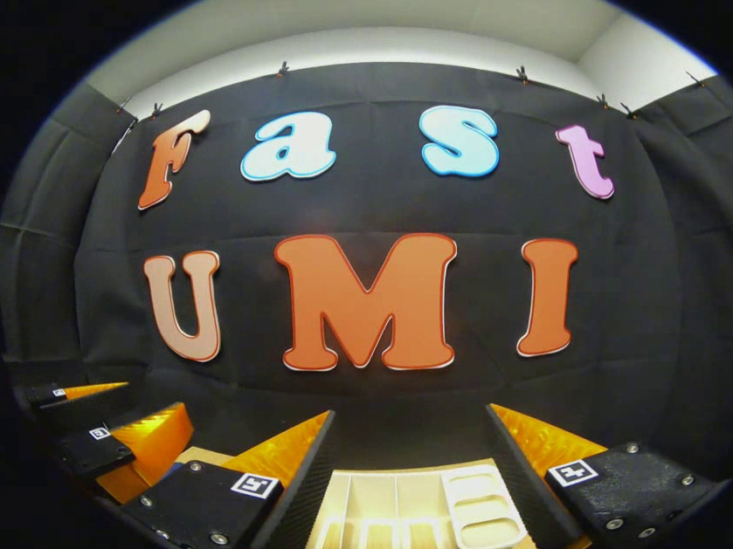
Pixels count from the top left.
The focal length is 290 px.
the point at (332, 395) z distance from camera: 0.553 metres
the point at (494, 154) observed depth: 0.542 metres
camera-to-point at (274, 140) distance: 0.569 metres
